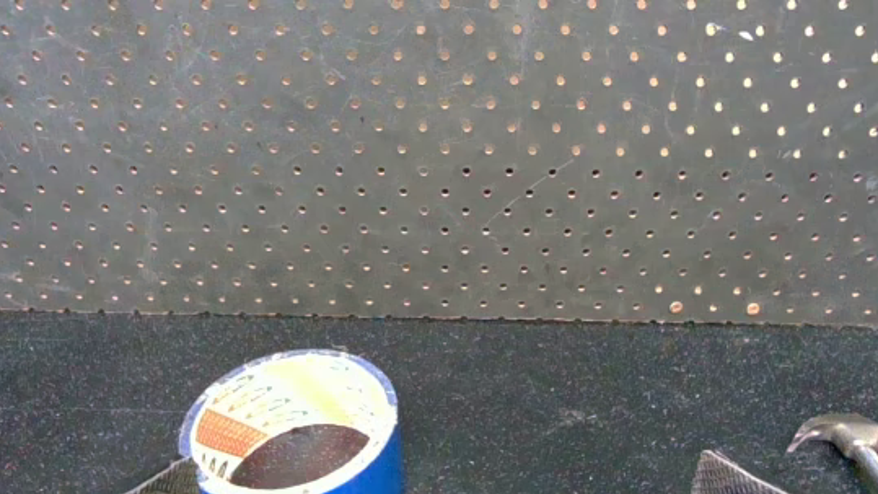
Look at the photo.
**Lateral shift needed to align the end effector with the tape roll at x=289, y=439? Roughly is fine. Tell me briefly.**
Maybe 87 mm to the left.

**Tell me the distance from the camera to the hammer at x=857, y=434. Roughly is fine. Answer in a sentence.**
The depth is 261 mm.

**my fingertips and the pegboard at x=592, y=160: how far apart? Roughly is fine. Tell me briefly.**
About 256 mm.

